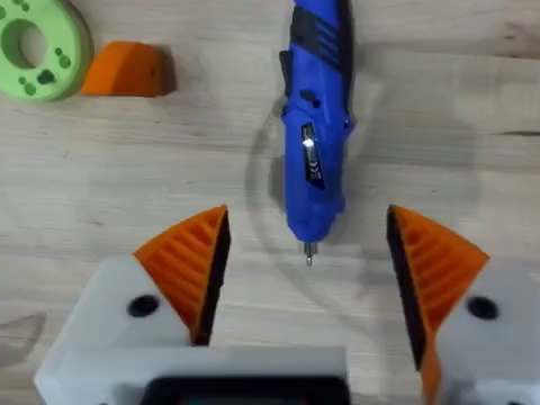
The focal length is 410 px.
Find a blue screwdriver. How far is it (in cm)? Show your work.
Pixel: (314, 124)
Endpoints: (284, 129), (351, 128)
Apparent size = √((351 − 284)² + (129 − 128)²) = 67 px
Physical size ≈ 5.1 cm
Distance from the camera = focal length × physical size ÷ apparent size = 410 × 5.1 ÷ 67 = 31.2 cm
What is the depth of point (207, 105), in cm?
34.9
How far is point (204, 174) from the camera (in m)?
0.363
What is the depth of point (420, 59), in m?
0.330
